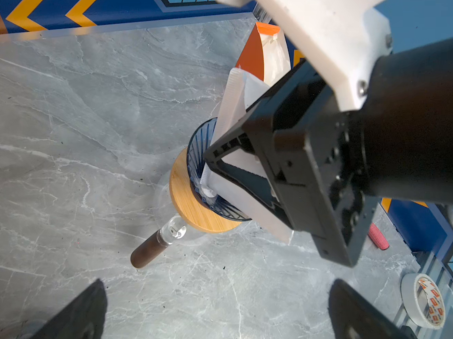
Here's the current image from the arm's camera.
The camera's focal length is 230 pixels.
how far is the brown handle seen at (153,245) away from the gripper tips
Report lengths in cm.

Approximately 17.5 cm

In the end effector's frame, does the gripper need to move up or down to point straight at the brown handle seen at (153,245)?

Down

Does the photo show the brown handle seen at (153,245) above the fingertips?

Yes

